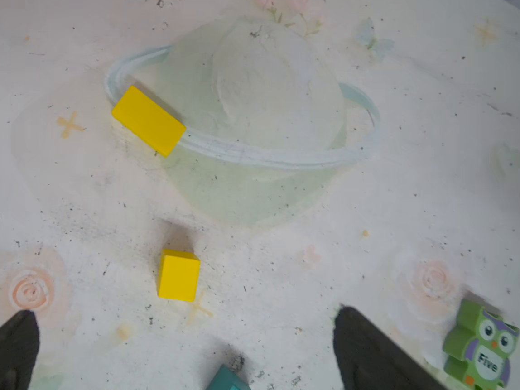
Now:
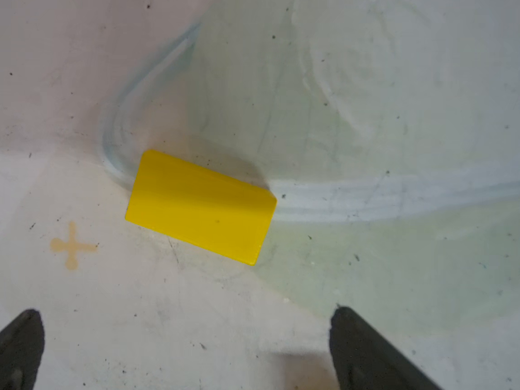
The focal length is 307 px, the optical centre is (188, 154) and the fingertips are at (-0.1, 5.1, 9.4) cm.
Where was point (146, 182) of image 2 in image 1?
[128, 99]
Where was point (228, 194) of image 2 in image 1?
[166, 117]
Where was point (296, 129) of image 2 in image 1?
[202, 106]
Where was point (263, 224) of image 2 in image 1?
[176, 138]
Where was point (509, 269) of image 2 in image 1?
[280, 203]
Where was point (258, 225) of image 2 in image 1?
[175, 137]
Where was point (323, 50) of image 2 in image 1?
[222, 77]
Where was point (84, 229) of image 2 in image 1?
[80, 118]
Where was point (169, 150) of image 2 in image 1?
[143, 91]
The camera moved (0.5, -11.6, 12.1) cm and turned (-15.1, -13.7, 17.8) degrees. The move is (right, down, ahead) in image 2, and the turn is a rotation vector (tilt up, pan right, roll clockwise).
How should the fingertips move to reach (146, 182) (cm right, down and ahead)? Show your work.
In image 1: (128, 99)
Lens distortion: small
Corrected for the turn = (128, 99) rotated by (15.1, 13.7, -17.8) degrees = (172, 24)
Parallax in y = 24 - 182 = -158 px
Pixels from centre = 24 - 154 = -130 px
Depth = (focal length · move down - pixels from centre · move ahead) / parallax = (307 · (-11.6) - (-130) · 12.1) / (-158) = (-3561.2 - (-1573)) / (-158) = -1988.2 / (-158) = 12.6 cm
Right of the camera = (x - centre x) · depth / focal length = (146 - 188) · 12.6 / 307 = -1.7 cm
Down from the camera = (y - centre y) · depth / focal length = (182 - 154) · 12.6 / 307 = 1.1 cm
Offset = (right, down, depth) - fingertips = (-1.7, 1.1, 12.6) - (-0.1, 5.1, 9.4) = (-1.6, -4.0, 3.2) cm
Between the fingers? no
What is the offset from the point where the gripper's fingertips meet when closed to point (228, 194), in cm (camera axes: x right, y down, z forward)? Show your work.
In image 1: (166, 117)
Lens distortion: small
Corrected for the turn = (166, 117) rotated by (15.1, 13.7, -17.8) degrees = (216, 28)
Parallax in y = 28 - 194 = -166 px
Pixels from centre = 28 - 154 = -126 px
Depth = (focal length · move down - pixels from centre · move ahead) / parallax = (307 · (-11.6) - (-126) · 12.1) / (-166) = (-3561.2 - (-1524.6)) / (-166) = -2036.6 / (-166) = 12.3 cm
Right of the camera = (x - centre x) · depth / focal length = (228 - 188) · 12.3 / 307 = 1.6 cm
Down from the camera = (y - centre y) · depth / focal length = (194 - 154) · 12.3 / 307 = 1.6 cm
Offset = (right, down, depth) - fingertips = (1.6, 1.6, 12.3) - (-0.1, 5.1, 9.4) = (1.7, -3.5, 2.9) cm
Between the fingers? no
